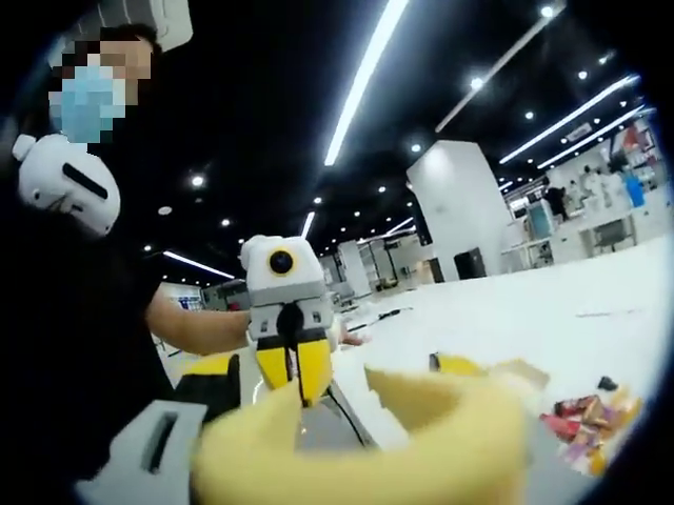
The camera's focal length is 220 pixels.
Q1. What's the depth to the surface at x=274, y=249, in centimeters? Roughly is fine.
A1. The depth is 21 centimeters.

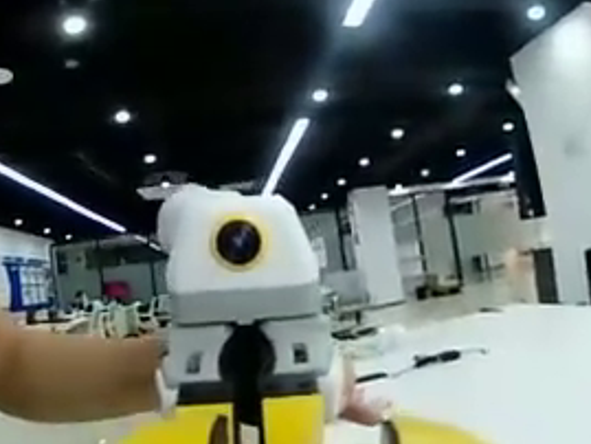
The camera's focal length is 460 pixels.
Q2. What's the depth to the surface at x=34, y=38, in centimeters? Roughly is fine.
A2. The depth is 265 centimeters.

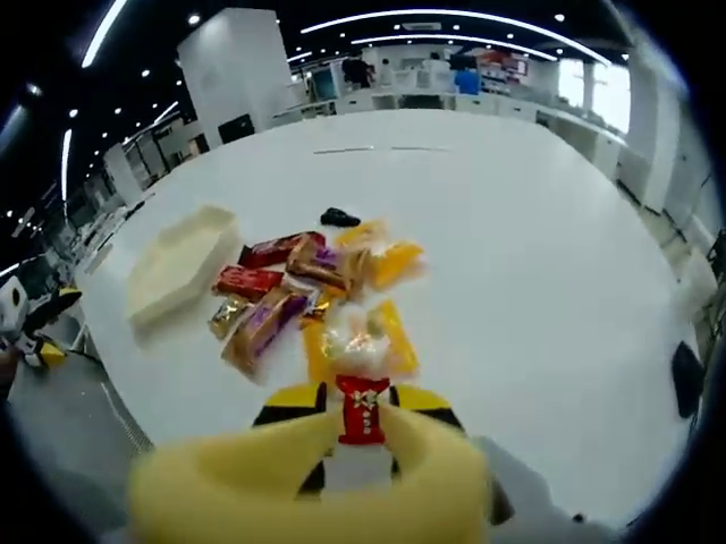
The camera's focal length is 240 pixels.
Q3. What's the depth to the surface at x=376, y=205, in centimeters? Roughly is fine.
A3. The depth is 28 centimeters.

